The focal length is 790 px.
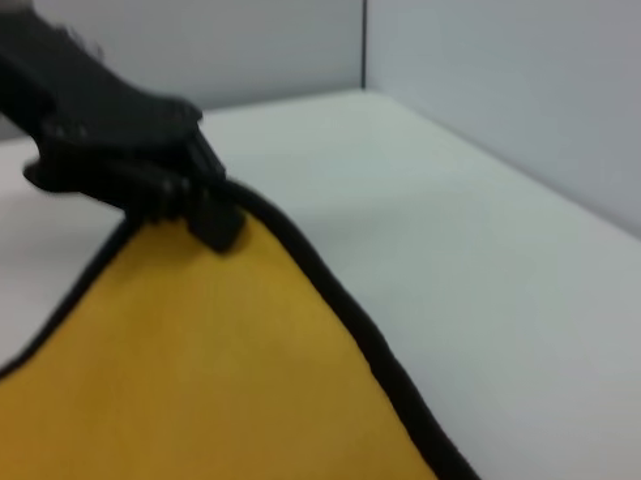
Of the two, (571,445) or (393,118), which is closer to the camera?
(571,445)

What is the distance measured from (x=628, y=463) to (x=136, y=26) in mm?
688

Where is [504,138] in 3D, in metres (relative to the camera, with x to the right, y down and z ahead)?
(0.180, -0.099, 0.771)

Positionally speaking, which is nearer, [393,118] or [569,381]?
[569,381]

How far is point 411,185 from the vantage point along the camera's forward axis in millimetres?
734

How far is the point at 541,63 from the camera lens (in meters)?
0.702

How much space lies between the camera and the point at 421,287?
0.575 metres

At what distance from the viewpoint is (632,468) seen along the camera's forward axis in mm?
412

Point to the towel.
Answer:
(192,433)

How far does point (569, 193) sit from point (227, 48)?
0.442 metres

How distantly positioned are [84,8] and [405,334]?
54.1 centimetres

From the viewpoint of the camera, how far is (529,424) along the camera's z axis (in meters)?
0.444

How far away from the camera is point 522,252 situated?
625 millimetres

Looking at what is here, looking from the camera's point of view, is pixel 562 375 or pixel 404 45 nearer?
pixel 562 375

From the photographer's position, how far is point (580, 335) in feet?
1.714

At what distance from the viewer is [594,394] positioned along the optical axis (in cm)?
46.8

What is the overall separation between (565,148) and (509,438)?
0.342 m

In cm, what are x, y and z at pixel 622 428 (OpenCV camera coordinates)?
(17.1, 10.7, 44.1)
